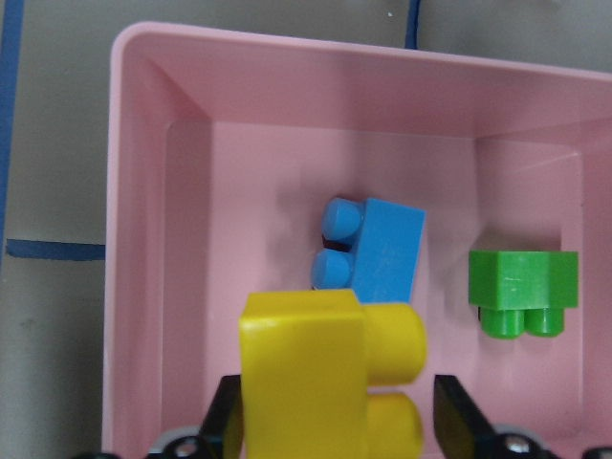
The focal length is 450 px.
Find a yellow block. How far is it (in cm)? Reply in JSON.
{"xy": [311, 348], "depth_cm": 13.2}
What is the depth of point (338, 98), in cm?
24.8
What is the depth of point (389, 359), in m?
0.143
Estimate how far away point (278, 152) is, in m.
0.291
